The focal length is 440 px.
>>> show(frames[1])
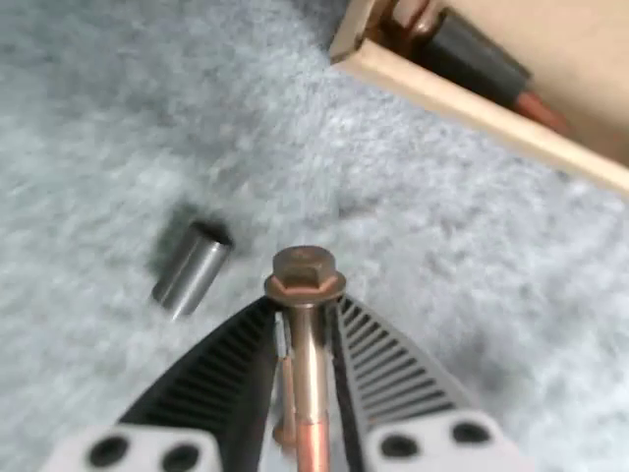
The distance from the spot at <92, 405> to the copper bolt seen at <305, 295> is 13.0 centimeters.
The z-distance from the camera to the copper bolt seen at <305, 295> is 11.8 centimeters.
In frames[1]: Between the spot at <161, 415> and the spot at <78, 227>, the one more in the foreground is the spot at <161, 415>.
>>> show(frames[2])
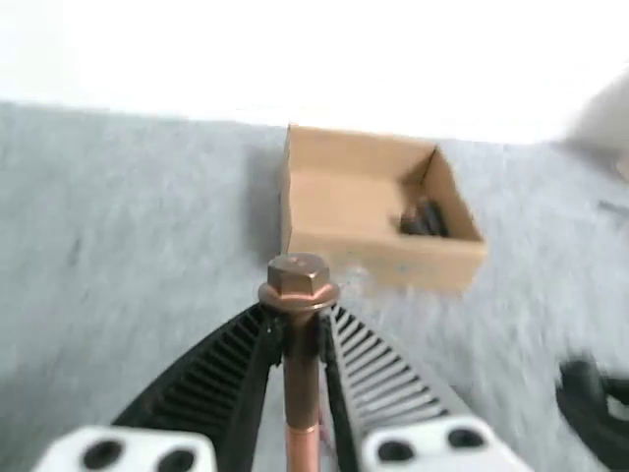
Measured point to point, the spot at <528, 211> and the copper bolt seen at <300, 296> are 41.6 centimeters apart.
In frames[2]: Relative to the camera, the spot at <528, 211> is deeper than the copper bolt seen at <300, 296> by 34.7 centimeters.
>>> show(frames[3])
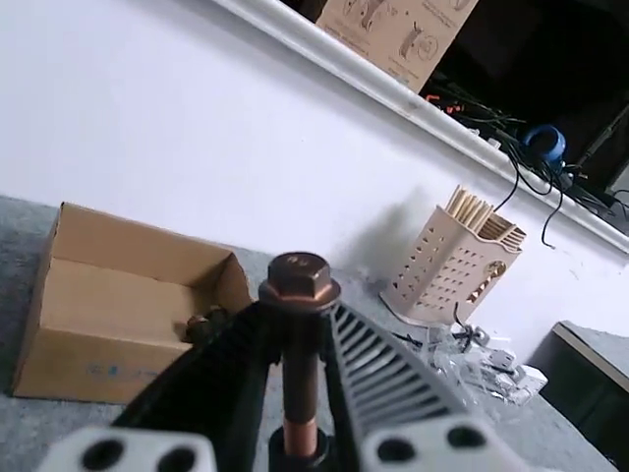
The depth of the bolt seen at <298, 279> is 11.0 centimeters.
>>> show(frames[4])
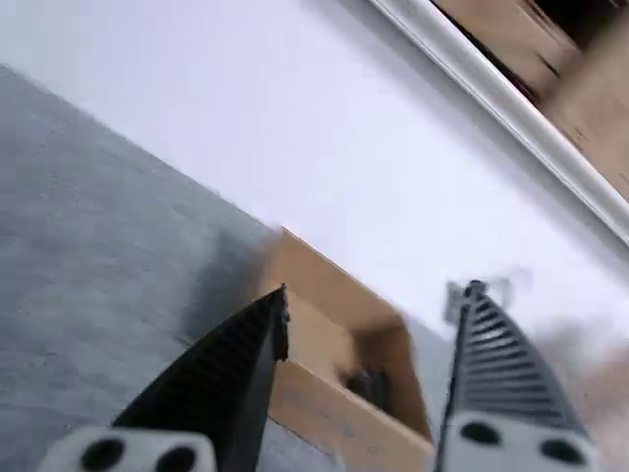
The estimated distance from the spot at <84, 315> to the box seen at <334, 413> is 16.2 centimeters.
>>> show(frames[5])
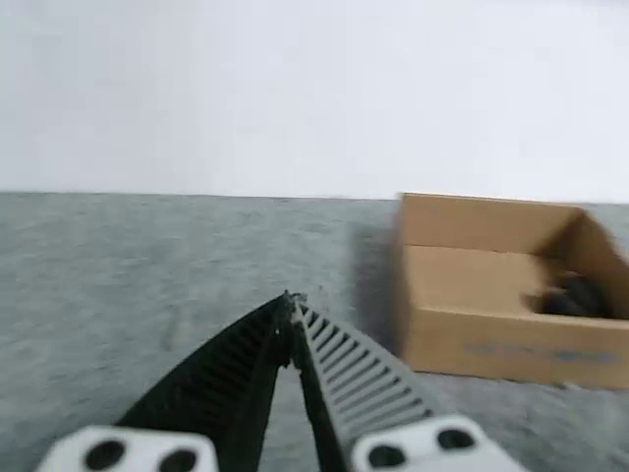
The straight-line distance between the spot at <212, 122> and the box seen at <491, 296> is 30.1 centimeters.
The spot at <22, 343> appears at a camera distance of 28.3 centimeters.
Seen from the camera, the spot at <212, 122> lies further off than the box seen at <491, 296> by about 10.2 centimeters.
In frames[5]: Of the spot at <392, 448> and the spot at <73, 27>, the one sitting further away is the spot at <73, 27>.
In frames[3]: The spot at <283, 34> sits 42.7 centimeters from the camera.
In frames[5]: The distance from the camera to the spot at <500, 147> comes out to 45.1 centimeters.
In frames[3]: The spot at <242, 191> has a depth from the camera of 51.6 centimeters.
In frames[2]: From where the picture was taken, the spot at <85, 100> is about 46.3 centimeters away.
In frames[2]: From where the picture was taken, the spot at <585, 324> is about 35.8 centimeters away.
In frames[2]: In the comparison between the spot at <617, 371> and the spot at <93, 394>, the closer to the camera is the spot at <93, 394>.
